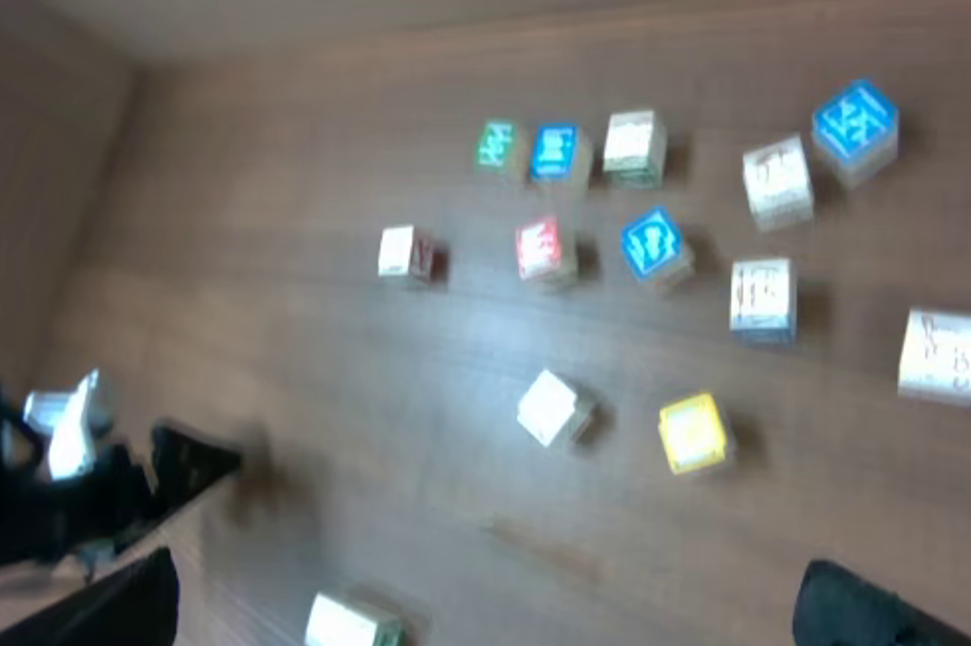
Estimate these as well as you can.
[request] Say which of the whitish double block at x=357, y=635 and the yellow cube at x=692, y=434 is closer to the gripper's fingertips.
[reply] The yellow cube.
[request] What's the approach distance from the fingertips to the red cube at x=543, y=246? Use metres.
[reply] 0.342 meters.
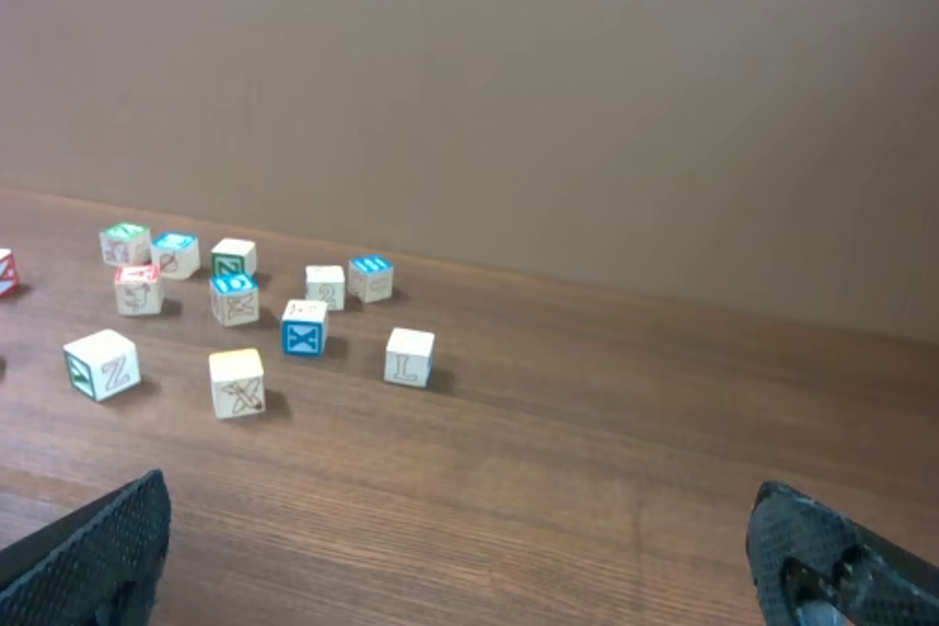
[request] What's the approach distance from the fingertips to the cubes at x=303, y=326? Use metres.
[reply] 0.319 meters.
